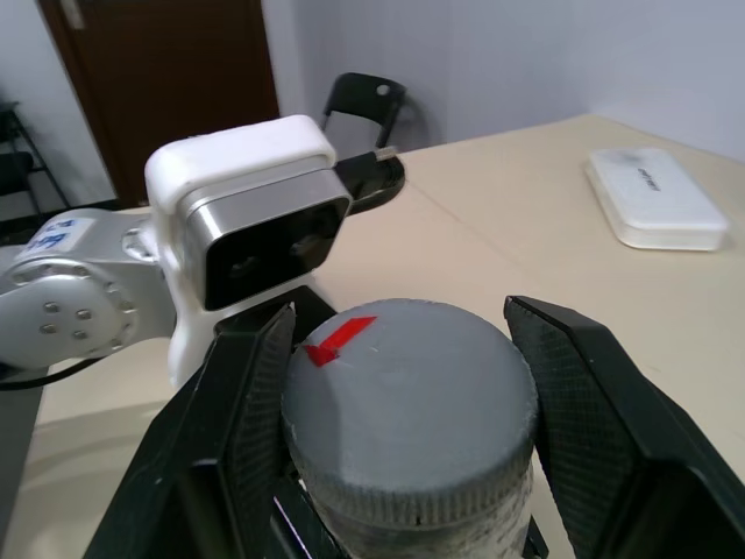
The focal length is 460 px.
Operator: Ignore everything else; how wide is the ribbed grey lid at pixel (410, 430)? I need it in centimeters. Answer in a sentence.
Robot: The real width of the ribbed grey lid at pixel (410, 430) is roughly 4.3cm.
